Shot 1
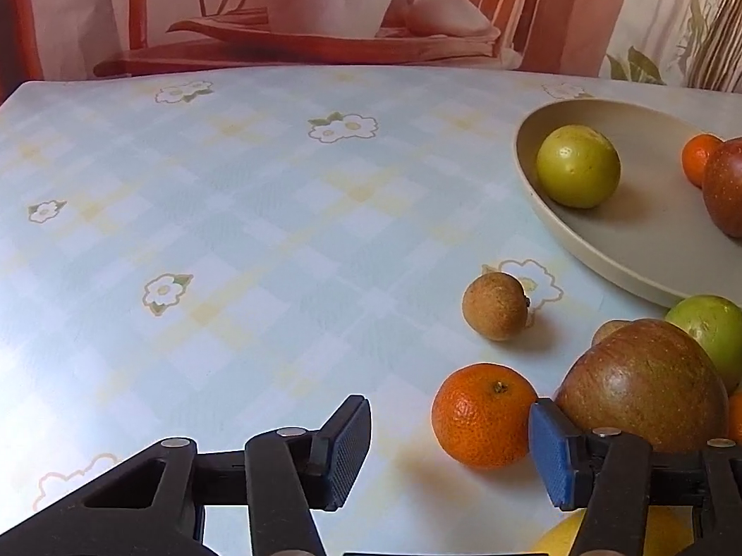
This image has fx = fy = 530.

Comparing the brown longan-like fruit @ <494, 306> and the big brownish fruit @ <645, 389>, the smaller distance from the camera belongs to the big brownish fruit.
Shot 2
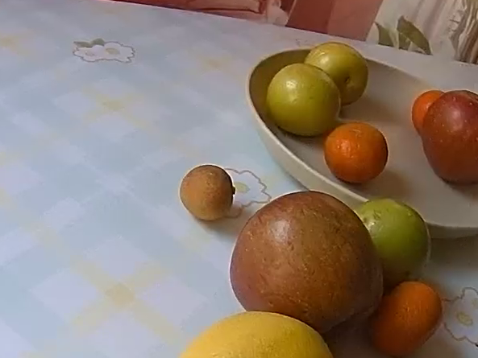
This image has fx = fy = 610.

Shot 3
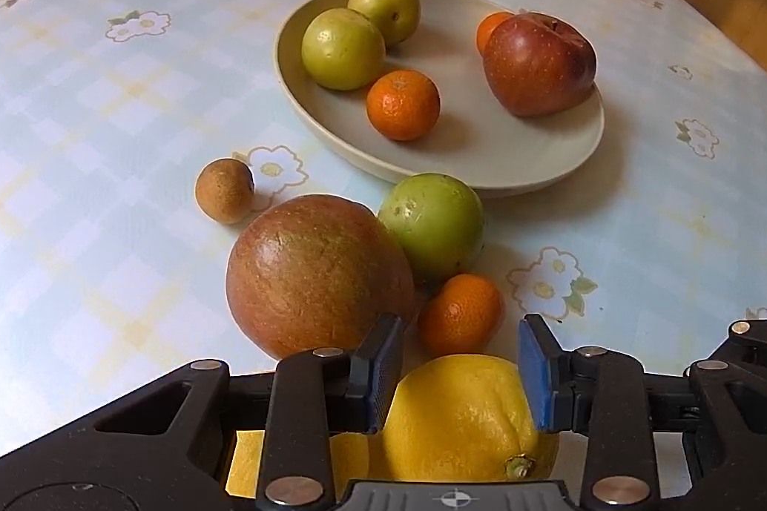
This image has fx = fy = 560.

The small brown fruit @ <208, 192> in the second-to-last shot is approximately 27 millimetres in width.
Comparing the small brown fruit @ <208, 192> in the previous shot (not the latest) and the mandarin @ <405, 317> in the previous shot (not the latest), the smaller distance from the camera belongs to the mandarin.
